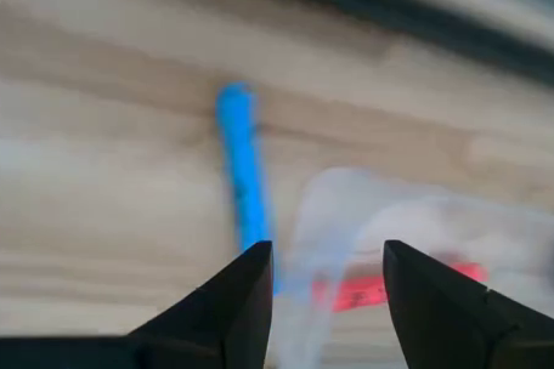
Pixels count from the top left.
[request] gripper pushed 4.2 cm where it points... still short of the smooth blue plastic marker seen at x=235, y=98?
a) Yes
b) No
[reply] a) Yes
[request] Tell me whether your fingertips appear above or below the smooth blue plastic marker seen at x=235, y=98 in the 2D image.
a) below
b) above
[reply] a) below
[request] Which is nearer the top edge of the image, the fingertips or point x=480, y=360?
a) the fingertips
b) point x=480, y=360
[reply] a) the fingertips
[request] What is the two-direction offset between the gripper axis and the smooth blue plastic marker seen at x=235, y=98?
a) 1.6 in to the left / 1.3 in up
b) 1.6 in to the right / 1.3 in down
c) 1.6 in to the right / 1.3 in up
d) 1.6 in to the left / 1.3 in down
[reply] a) 1.6 in to the left / 1.3 in up
